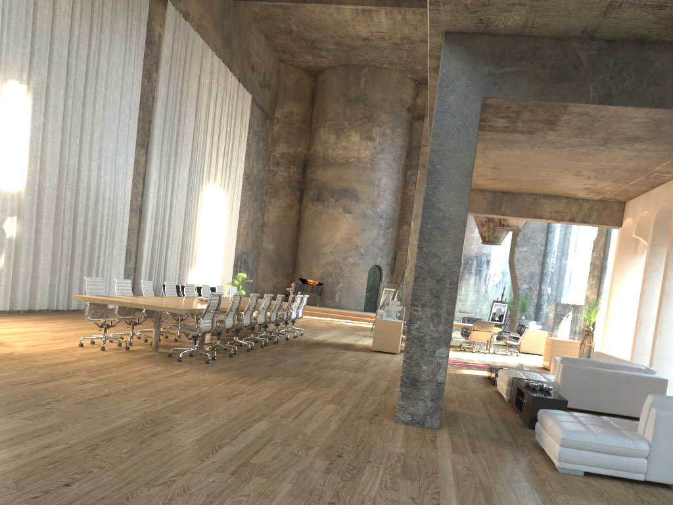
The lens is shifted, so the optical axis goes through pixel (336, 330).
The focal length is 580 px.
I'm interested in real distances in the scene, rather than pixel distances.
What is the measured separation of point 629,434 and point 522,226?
15402 millimetres

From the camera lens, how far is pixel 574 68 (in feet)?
17.8

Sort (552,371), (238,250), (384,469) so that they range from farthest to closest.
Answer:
(238,250)
(552,371)
(384,469)

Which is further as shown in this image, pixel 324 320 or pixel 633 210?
pixel 324 320

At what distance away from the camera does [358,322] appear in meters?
23.8

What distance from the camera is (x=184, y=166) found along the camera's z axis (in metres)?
18.3

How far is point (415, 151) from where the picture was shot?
28.2m

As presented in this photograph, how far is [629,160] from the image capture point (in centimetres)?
926

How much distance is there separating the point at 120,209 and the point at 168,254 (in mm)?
3048

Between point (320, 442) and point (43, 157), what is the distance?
10.3 meters

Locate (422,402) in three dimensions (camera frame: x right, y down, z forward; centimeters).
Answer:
(87, 72, 580)

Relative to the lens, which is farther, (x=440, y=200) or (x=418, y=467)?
(x=440, y=200)

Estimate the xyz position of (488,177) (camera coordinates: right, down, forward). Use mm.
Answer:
(3061, -3085, 11620)

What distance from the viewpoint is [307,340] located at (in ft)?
43.8

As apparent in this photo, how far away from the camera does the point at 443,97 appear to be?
18.4ft

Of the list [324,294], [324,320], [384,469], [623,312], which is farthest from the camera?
[324,294]

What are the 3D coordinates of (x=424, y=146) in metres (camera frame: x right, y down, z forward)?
(3.05, -6.33, 19.92)

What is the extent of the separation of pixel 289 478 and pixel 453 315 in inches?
104

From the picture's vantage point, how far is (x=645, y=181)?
1045 centimetres

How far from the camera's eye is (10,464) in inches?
137

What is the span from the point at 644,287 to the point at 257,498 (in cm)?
987

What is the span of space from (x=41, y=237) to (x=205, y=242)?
29.4 ft

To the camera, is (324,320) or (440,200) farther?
(324,320)
